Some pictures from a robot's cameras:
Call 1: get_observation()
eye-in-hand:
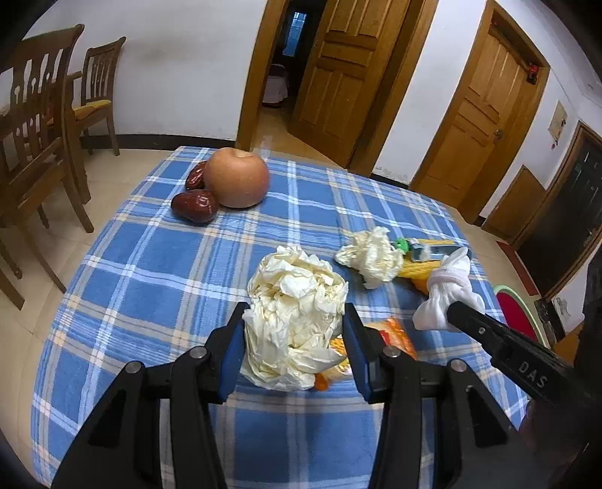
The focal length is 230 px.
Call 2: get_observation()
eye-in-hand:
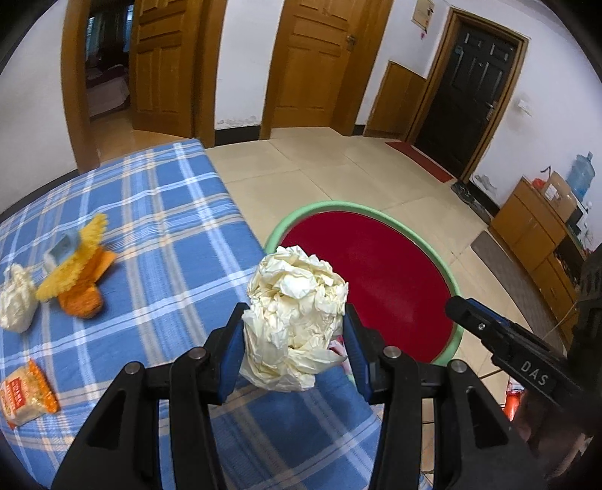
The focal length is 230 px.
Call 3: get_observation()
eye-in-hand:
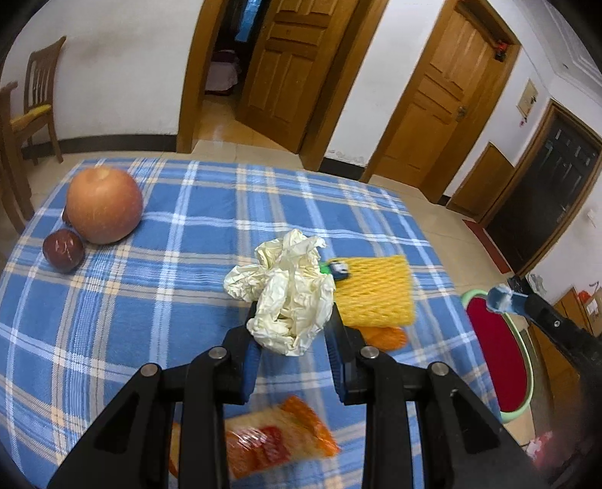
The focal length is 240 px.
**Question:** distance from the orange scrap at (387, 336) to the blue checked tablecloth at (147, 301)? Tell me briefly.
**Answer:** 18.7 cm

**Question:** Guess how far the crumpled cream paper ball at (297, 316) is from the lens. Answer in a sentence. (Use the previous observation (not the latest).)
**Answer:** The depth is 9.9 cm.

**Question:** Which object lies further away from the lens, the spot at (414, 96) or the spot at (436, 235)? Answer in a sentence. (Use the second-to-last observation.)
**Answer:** The spot at (414, 96) is further away.

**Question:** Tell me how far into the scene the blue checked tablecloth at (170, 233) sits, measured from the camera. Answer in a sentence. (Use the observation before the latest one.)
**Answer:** The camera is 19.8 cm from the blue checked tablecloth at (170, 233).

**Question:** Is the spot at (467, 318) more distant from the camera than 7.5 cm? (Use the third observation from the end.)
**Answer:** yep

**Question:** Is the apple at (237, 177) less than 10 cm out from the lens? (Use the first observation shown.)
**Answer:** nope

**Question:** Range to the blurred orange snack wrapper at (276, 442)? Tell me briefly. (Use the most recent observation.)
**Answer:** Close to 9.5 cm.

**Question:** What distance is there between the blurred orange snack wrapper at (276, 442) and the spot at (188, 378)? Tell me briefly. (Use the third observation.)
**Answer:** Straight line: 7.8 cm.

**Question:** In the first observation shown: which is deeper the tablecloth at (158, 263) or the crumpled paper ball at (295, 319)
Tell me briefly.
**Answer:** Looks like the tablecloth.

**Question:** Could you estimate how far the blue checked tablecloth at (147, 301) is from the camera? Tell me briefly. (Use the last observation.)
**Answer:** Approximately 14.6 cm.

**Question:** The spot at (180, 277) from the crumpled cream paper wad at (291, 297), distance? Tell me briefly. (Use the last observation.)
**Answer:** approx 11.8 cm

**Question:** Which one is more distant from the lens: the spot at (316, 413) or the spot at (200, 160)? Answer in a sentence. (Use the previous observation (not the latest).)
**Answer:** The spot at (200, 160) is more distant.

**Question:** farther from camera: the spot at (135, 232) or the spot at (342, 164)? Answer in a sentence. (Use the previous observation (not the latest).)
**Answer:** I'd go with the spot at (342, 164).

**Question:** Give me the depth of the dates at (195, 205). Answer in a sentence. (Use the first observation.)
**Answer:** It's 21.3 cm away.

